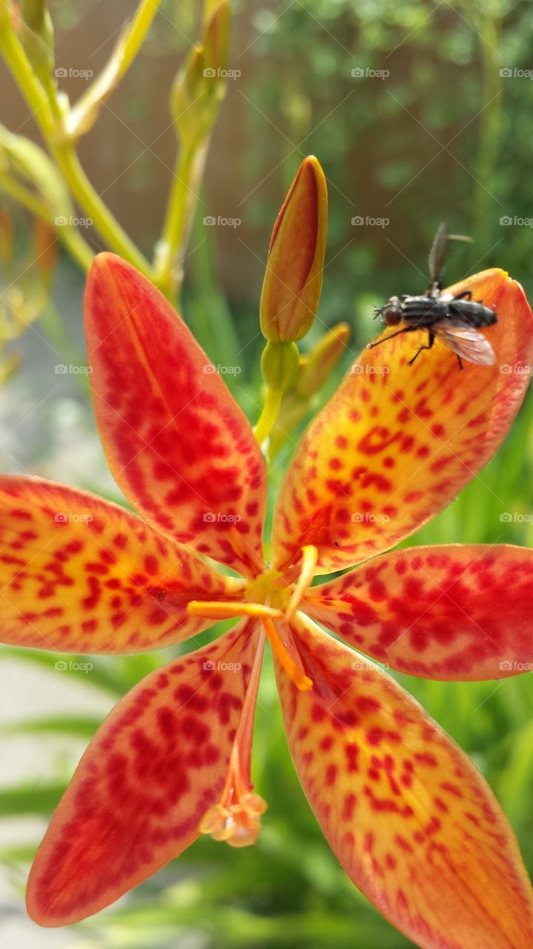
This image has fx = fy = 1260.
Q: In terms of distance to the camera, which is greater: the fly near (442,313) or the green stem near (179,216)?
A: The green stem
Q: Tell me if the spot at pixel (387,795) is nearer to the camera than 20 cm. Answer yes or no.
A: Yes
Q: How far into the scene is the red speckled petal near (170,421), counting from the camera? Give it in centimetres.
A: 9 cm
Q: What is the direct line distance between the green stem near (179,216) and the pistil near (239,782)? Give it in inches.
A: 2 in
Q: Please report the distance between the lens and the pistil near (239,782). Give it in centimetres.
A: 9 cm
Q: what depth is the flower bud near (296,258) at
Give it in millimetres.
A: 92 mm
